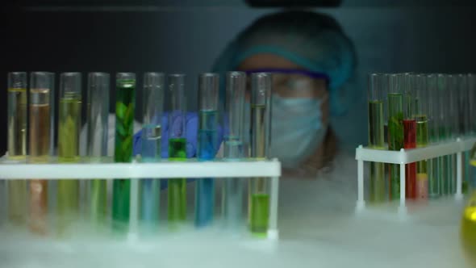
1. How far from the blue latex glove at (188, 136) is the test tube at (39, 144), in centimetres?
16.6 cm
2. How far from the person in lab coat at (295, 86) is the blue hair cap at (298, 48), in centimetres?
8.7 cm
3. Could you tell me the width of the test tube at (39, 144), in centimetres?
About 2.2 cm across.
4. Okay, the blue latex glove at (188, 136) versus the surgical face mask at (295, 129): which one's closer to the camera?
It's the blue latex glove.
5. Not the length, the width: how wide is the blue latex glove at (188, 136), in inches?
About 4.2 in across.
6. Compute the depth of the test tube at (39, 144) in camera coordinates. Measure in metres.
Close to 0.949 m.
